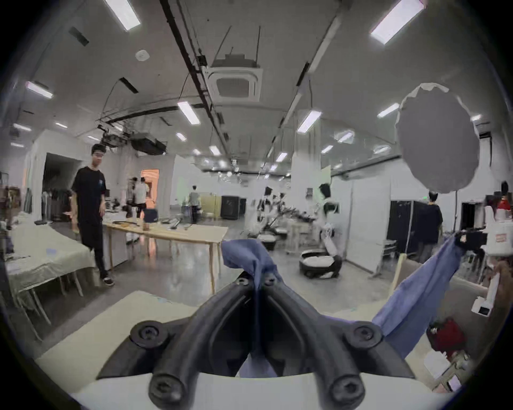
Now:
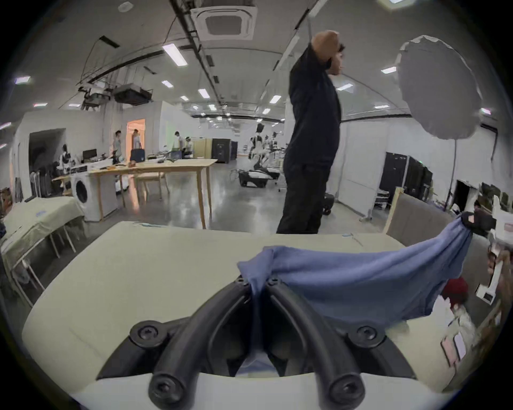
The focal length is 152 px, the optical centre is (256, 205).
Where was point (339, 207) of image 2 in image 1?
[347, 266]
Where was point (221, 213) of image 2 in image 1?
[231, 279]
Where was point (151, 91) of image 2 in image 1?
[166, 143]
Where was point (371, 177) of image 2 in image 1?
[377, 232]
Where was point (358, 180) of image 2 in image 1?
[365, 237]
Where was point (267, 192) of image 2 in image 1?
[275, 255]
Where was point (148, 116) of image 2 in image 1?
[162, 167]
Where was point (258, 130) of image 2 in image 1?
[266, 193]
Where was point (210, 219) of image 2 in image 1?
[219, 282]
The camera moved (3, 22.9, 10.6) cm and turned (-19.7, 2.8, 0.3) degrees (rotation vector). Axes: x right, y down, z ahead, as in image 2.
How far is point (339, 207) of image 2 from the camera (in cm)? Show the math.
In image 1: (347, 266)
Lens distortion: too large to triangulate
Estimated depth ~ 289.7 cm
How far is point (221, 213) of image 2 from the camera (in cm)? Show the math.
In image 1: (231, 279)
Lens distortion: too large to triangulate
Estimated depth ~ 225.1 cm
